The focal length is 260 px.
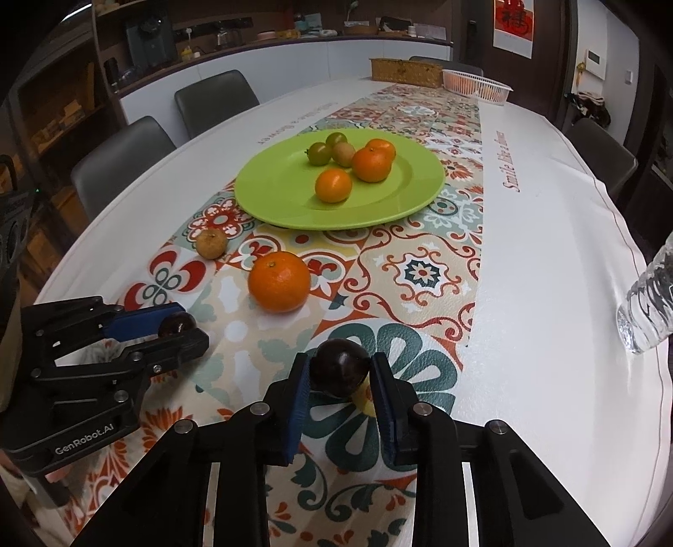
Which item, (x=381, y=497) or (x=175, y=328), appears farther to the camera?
(x=175, y=328)

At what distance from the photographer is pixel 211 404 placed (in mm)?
132

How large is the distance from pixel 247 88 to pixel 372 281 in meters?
1.22

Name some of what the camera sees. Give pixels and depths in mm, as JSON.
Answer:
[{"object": "pale plastic basket", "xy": [477, 86], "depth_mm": 567}, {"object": "woven box", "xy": [406, 72], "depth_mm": 655}]

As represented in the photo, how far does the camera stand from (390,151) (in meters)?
0.25

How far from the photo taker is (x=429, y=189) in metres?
0.21

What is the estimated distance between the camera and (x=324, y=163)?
0.892 feet

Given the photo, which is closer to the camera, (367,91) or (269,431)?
(269,431)

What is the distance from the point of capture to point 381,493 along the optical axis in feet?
0.33

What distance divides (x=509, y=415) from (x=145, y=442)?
23.0 cm

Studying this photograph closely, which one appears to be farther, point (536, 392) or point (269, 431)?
point (536, 392)

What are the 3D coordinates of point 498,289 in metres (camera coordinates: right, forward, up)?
(0.117, 0.168, 0.000)

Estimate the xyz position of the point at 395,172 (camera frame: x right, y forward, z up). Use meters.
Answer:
(0.059, 0.255, 0.126)

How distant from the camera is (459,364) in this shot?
0.456 feet

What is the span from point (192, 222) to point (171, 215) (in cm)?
5.3

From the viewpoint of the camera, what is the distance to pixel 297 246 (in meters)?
0.20

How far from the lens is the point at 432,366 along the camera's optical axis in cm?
14.0

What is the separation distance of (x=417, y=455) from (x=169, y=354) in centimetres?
12.3
